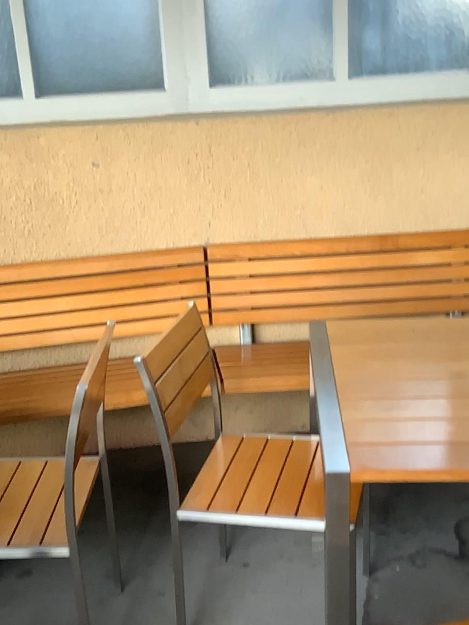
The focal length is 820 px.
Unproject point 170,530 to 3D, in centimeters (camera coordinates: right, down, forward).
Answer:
(-22, 73, 272)

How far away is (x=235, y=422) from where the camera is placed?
3.16 meters

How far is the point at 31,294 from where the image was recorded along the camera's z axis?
2.94m

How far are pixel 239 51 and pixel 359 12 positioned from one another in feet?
1.51

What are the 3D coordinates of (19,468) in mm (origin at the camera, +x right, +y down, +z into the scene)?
(-594, 431, 2250)

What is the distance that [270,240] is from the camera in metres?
3.09

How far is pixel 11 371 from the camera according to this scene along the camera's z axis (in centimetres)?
271

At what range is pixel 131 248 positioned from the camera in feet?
9.94

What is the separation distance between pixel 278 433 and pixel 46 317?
0.96 meters

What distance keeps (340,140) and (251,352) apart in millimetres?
856

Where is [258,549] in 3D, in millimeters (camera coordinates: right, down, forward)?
(78, 760, 2594)

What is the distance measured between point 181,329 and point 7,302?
94 cm

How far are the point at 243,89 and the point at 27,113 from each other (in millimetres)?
791

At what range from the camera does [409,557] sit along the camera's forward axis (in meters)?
2.47

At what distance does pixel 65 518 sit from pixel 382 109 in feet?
6.07

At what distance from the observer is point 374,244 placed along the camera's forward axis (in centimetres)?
309

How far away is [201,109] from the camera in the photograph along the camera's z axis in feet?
9.77

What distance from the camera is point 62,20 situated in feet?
9.67
